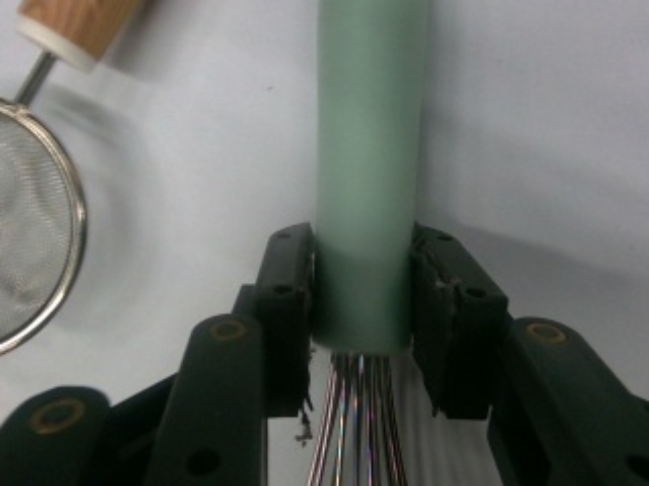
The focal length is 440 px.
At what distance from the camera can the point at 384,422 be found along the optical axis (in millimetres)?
92

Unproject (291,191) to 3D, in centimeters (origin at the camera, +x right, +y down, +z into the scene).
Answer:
(-0.9, -1.4, 12.0)

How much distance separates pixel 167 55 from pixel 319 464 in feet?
0.386

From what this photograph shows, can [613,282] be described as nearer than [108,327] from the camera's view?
Yes

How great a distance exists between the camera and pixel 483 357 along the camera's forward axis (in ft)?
0.244

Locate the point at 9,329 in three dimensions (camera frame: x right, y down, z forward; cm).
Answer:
(-9.8, 2.7, 13.4)

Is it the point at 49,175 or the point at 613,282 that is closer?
the point at 613,282

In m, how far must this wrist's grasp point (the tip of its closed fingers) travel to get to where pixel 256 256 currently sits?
0.027

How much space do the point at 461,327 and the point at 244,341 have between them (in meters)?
0.035

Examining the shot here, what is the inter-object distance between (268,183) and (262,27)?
44 millimetres

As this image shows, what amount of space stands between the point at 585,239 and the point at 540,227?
0.033ft

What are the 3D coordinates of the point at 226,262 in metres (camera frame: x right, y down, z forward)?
(-0.028, 0.005, 0.124)

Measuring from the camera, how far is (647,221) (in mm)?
101

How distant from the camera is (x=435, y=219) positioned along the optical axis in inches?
4.38

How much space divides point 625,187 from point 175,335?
12.2 centimetres

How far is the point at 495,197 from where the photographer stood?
0.355 ft

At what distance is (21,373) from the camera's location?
14.0 cm

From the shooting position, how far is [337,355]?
0.311 feet

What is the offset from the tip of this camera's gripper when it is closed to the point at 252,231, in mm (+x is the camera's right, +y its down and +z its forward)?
(-27, -9, 10)

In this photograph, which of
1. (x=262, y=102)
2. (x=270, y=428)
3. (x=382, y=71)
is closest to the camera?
(x=382, y=71)

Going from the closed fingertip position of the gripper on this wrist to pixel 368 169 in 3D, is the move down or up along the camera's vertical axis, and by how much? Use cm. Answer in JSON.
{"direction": "up", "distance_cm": 2.0}

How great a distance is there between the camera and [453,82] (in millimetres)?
110

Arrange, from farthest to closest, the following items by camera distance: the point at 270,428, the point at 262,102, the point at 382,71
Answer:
the point at 262,102 → the point at 270,428 → the point at 382,71

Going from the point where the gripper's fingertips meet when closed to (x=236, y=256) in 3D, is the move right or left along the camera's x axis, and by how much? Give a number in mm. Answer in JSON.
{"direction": "left", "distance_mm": 31}

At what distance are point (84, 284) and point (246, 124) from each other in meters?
0.071

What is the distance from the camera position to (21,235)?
140 millimetres

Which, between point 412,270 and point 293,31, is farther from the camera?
point 293,31
